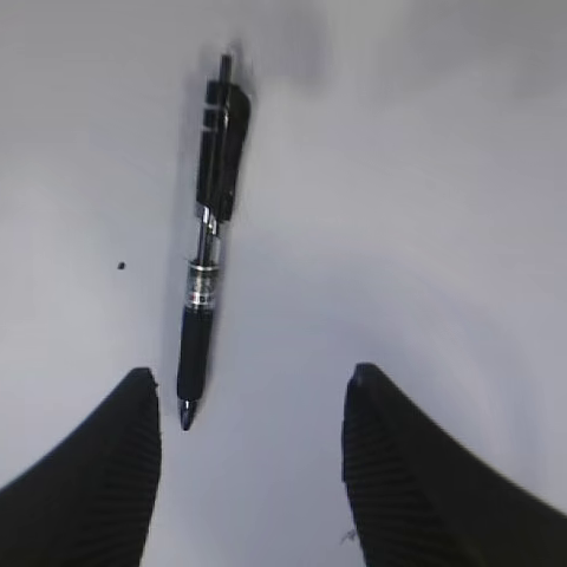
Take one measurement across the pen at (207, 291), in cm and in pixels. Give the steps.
True size ≈ 13.4 cm
Edges: (195, 413), (231, 70)
Size in pixels = sqrt((231 - 195)^2 + (413 - 70)^2) = 345 px
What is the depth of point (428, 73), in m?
0.204
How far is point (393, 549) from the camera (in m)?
0.087
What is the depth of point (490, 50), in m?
0.201
